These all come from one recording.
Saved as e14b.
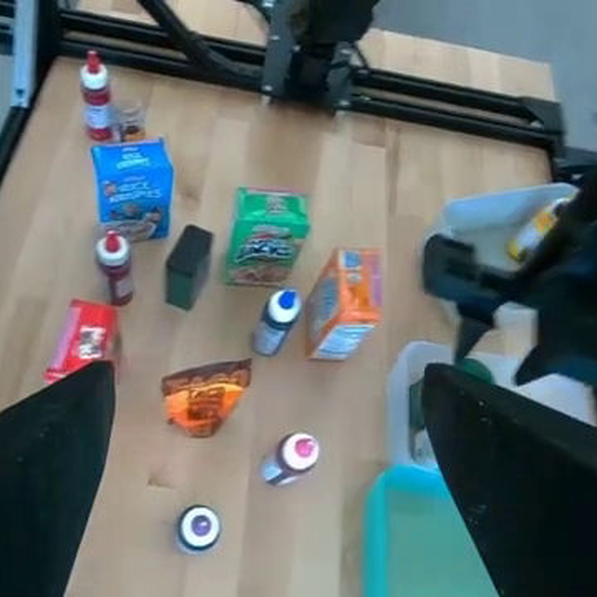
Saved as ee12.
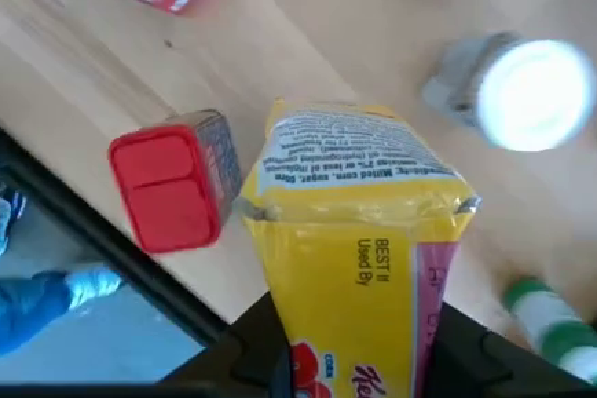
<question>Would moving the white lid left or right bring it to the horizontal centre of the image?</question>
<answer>Left.</answer>
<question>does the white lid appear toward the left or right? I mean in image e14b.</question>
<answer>Left.</answer>
